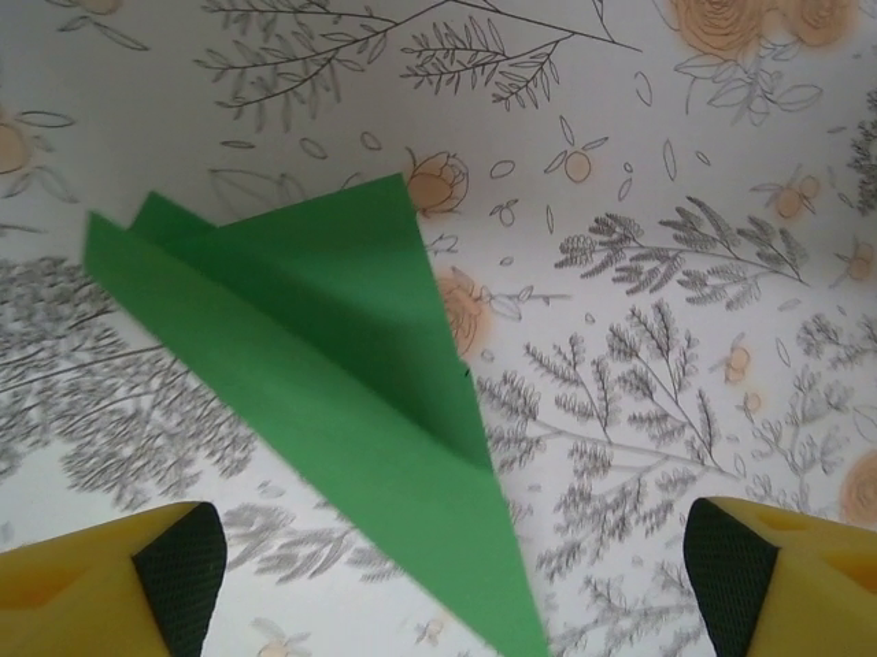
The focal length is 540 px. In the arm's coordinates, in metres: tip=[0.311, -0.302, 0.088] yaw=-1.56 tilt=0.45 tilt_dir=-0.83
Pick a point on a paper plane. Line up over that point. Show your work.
Paper plane: pixel (317, 371)
Where the gripper would land: (373, 413)
Gap right in the image ~ -0.016 m
Gap up in the image ~ 0.014 m
Image right, in the arm's axes = (cos(yaw), sin(yaw)) = (cos(-1.56), sin(-1.56)) = (0.011, -1.000)
Image up, in the arm's axes = (-sin(yaw), cos(yaw)) = (1.000, 0.011)
Move = gap right * image right + gap up * image up = -0.016 * (0.011, -1.000) + 0.014 * (1.000, 0.011) = (0.014, 0.016) m
Goal = tip + move = (0.311, -0.302) + (0.014, 0.016) = (0.325, -0.286) m
Length of the move = sqrt(0.014**2 + 0.016**2) = 0.021 m
Lined up before moving (within 0.02 m)? 0.021 >= 0.02, so no
